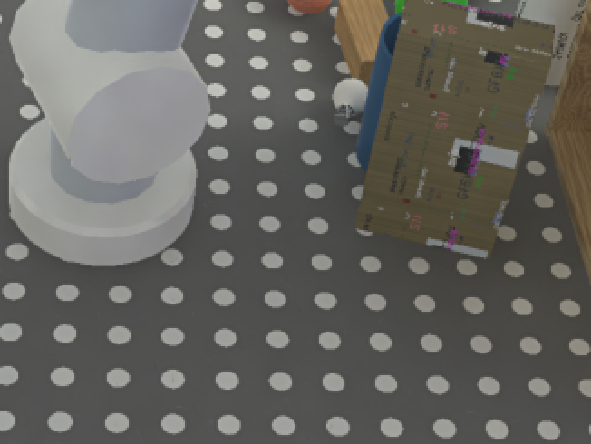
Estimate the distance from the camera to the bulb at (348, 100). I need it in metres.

1.107 m

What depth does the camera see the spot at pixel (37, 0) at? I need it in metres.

0.943 m

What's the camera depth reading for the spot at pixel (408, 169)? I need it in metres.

1.001 m

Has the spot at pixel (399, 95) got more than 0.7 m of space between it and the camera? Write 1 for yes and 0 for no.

1

